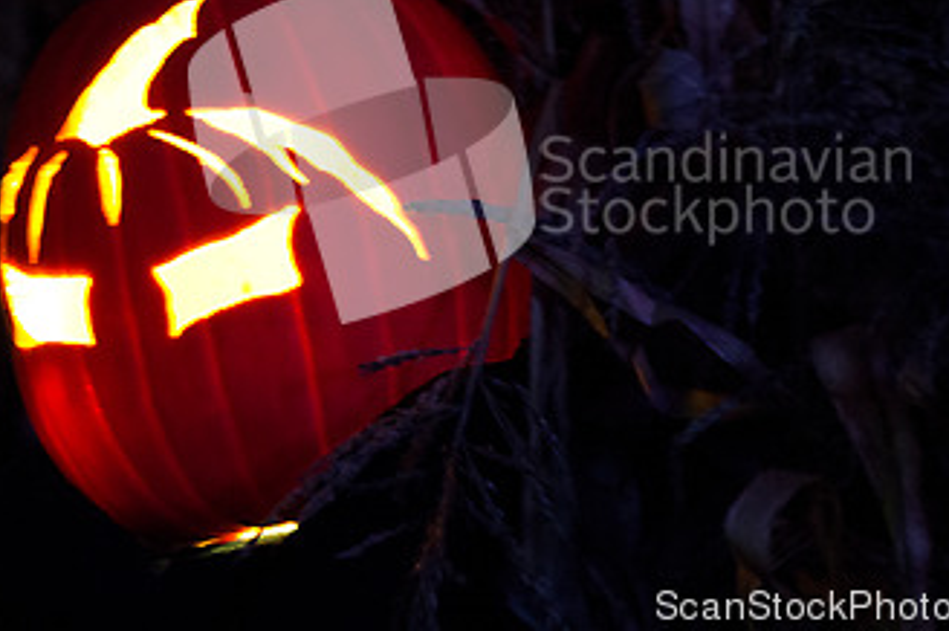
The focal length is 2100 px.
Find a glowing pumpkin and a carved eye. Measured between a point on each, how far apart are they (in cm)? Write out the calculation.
Glowing pumpkin: pixel (250, 230), depth ≈ 97.6 cm
Carved eye: pixel (230, 270), depth ≈ 97.8 cm
Gap in the image plane ≈ 2.1 cm
Depth gap = 97.8 - 97.6 = 0.2 cm
Total distance = √(gap in the image plane² + depth gap²) = √(2.1² + 0.2²) = 2.1 cm
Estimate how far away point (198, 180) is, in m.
0.987
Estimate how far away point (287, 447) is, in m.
1.000
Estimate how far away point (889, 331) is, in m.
0.767
